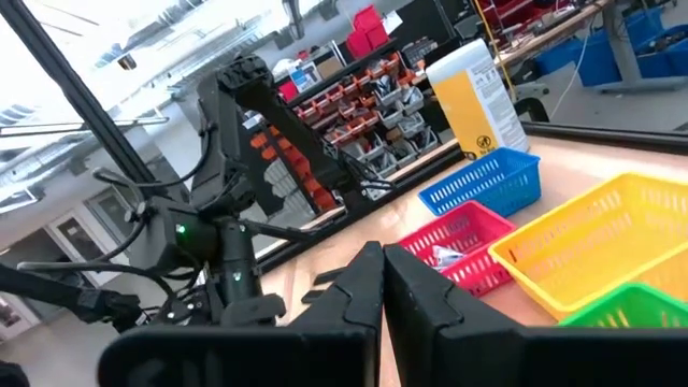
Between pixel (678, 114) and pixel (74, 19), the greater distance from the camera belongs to pixel (74, 19).
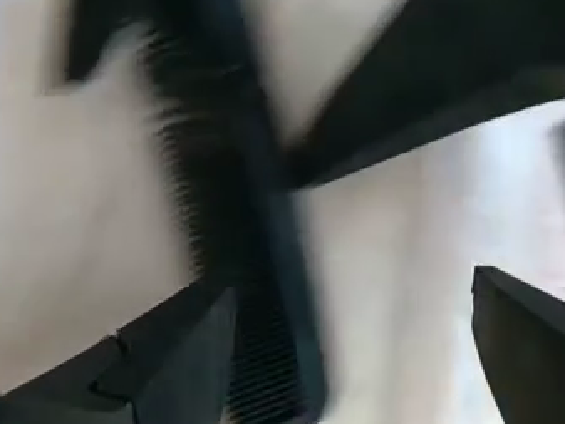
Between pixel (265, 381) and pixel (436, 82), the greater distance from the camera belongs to pixel (265, 381).
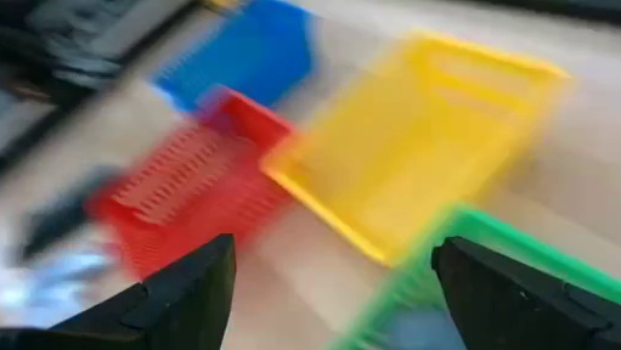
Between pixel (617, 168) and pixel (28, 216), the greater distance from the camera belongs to pixel (28, 216).
